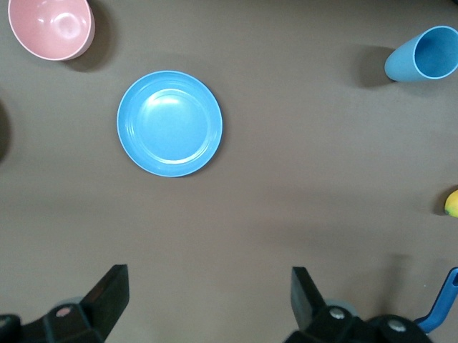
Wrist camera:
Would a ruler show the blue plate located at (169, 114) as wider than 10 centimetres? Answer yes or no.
yes
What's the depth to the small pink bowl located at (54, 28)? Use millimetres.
Around 500 millimetres.
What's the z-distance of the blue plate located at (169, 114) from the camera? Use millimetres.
Roughly 537 millimetres from the viewpoint.
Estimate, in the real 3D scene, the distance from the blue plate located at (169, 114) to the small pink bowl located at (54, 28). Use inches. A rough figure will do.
approx 10 inches
